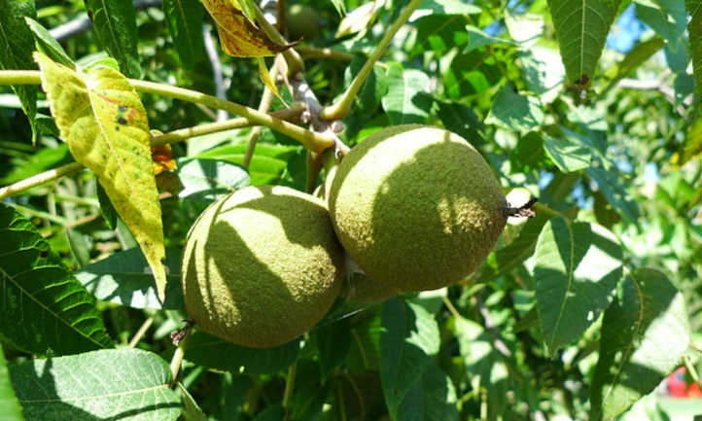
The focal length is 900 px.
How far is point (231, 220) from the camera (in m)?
0.288
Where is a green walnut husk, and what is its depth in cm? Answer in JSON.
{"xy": [416, 208], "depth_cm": 27.2}
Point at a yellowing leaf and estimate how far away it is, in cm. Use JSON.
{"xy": [110, 146], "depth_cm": 23.8}
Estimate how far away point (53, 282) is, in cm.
29.2
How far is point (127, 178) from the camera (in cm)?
23.5
